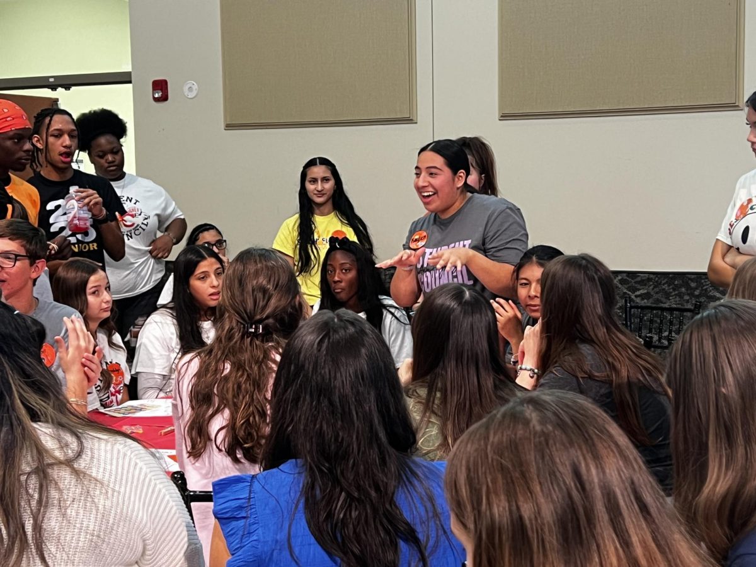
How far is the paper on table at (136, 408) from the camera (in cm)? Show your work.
Edges: (100, 410), (171, 408)
True size ≈ 27.1 cm
Size in pixels = √((171 - 100)² + (410 - 408)²) = 71 px
Focal length ≈ 850 px
Depth = focal length × true size / size in pixels = 850 × 27.1 / 71 = 324.4 cm
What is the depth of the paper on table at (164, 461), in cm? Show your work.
Edges: (154, 448), (172, 472)
True size ≈ 9.0 cm
Size in pixels = √((172 - 154)² + (472 - 448)²) = 30 px
Depth = focal length × true size / size in pixels = 850 × 9.0 / 30 = 255.0 cm
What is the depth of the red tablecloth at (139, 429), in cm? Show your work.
Edges: (89, 417), (173, 423)
True size ≈ 29.4 cm
Size in pixels = √((173 - 89)² + (423 - 417)²) = 84 px
Depth = focal length × true size / size in pixels = 850 × 29.4 / 84 = 297.5 cm
